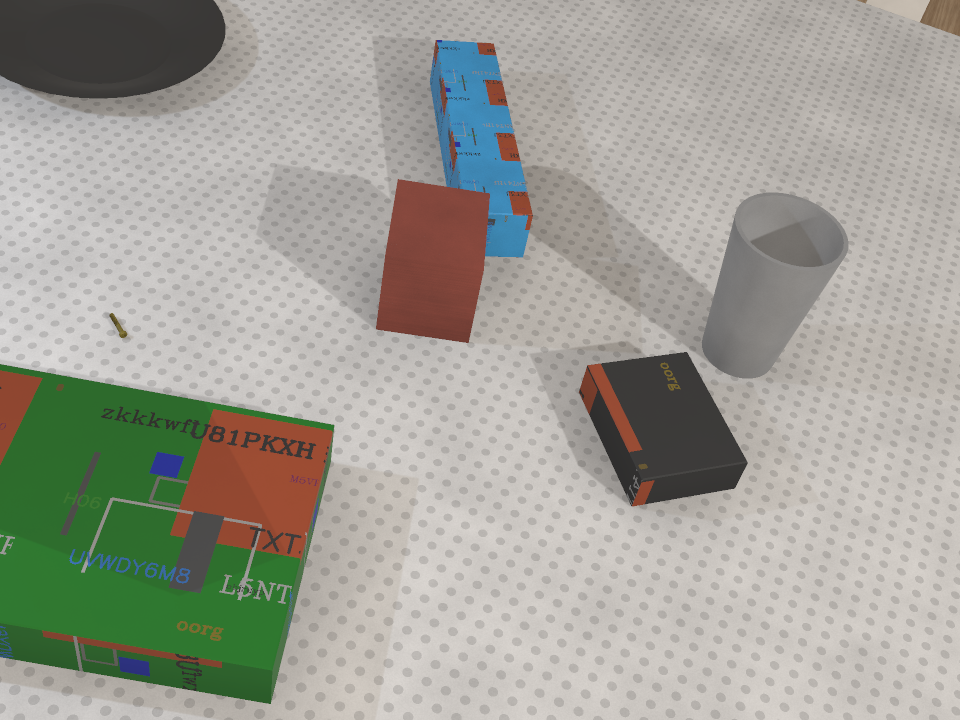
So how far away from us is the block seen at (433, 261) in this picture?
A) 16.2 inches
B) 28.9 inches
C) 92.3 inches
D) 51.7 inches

B)

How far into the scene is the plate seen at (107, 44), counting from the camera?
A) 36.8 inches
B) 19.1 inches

A)

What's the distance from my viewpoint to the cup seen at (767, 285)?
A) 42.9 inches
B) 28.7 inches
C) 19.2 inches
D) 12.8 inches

B)

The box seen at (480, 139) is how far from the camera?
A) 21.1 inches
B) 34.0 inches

B)

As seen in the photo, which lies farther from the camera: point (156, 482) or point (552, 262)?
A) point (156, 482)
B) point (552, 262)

B)

